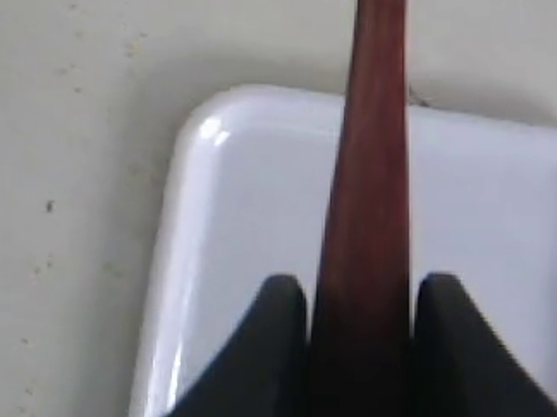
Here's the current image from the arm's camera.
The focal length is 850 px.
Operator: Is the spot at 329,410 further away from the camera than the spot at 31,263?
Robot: No
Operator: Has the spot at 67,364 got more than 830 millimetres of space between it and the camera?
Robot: No
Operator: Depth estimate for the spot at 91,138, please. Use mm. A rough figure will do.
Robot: 331 millimetres
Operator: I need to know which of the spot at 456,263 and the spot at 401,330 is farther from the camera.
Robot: The spot at 456,263
